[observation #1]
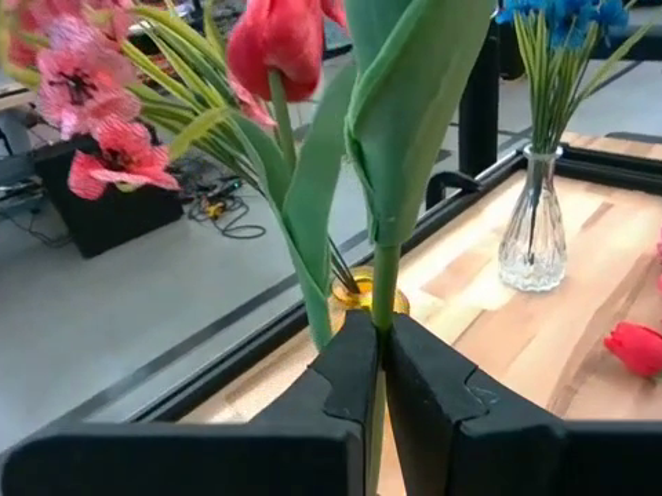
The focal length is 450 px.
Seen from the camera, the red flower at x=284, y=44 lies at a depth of 138 millimeters.
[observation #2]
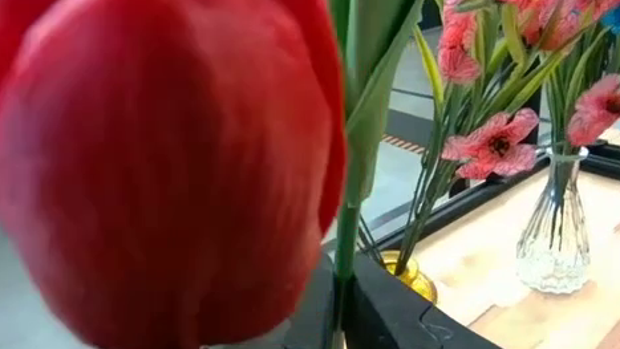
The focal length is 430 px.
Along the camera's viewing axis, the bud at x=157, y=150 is 46 millimeters out.
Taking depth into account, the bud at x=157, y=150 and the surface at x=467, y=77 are 165 millimeters apart.
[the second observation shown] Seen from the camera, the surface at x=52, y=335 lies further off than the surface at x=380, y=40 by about 1590 millimeters.
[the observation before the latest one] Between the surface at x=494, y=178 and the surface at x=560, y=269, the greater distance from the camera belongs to the surface at x=494, y=178.
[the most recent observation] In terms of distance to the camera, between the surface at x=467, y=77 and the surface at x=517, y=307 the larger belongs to the surface at x=517, y=307.
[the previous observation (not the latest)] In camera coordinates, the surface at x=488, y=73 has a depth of 1456 millimeters.
